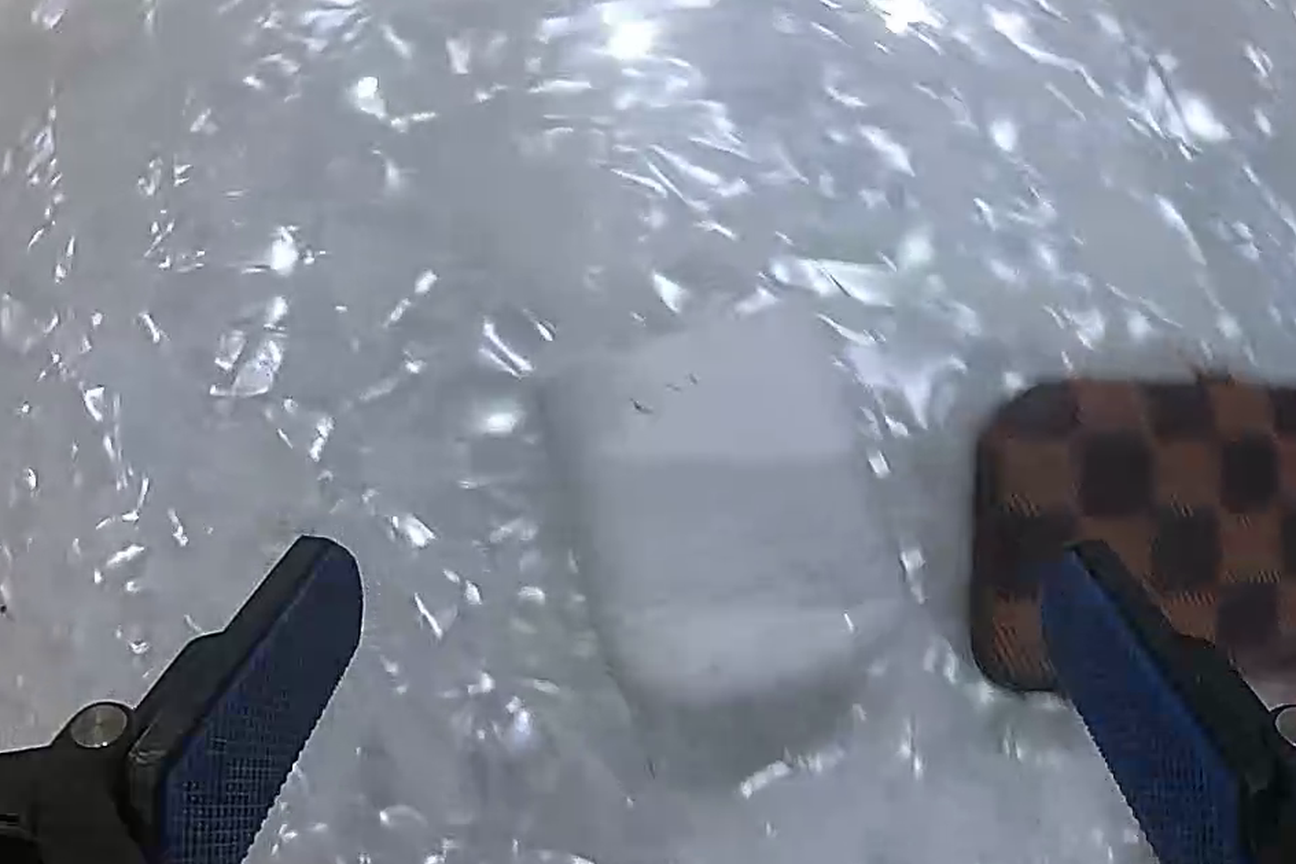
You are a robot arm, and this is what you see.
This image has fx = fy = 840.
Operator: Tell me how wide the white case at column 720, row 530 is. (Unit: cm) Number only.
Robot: 5.1
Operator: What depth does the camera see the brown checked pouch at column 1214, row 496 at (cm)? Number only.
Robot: 14.1
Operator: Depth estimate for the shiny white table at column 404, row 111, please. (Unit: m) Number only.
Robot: 0.187
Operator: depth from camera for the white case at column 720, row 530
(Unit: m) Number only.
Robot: 0.134
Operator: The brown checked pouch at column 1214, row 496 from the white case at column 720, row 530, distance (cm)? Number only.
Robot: 9.7
